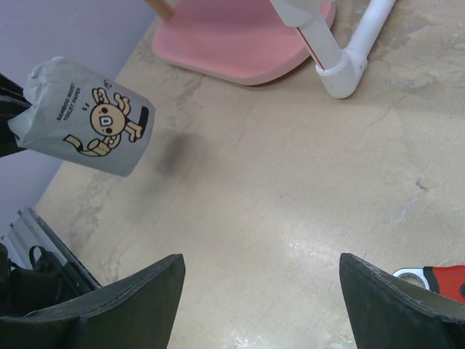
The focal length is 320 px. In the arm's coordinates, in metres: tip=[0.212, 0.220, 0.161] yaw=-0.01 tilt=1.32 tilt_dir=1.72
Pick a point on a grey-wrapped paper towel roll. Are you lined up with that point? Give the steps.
Grey-wrapped paper towel roll: at (86, 123)
Spot straight below the gripper: (356, 301)
Gap right in the picture ≈ -0.212 m
Gap up in the picture ≈ 0.177 m
Picture right, in the arm's axes = (cos(yaw), sin(yaw)) = (cos(-0.01), sin(-0.01)) = (1.000, -0.010)
Picture up, in the arm's axes = (-sin(yaw), cos(yaw)) = (0.010, 1.000)
Move = gap right · picture right + gap up · picture up = -0.212 · (1.000, -0.010) + 0.177 · (0.010, 1.000) = (-0.210, 0.179) m
New position = tip + move = (0.212, 0.220) + (-0.210, 0.179) = (0.002, 0.399) m
Distance to move = √((-0.210)² + 0.179²) = 0.276 m
Lined up (within 0.02 m)? 0.276 ≥ 0.02, so no
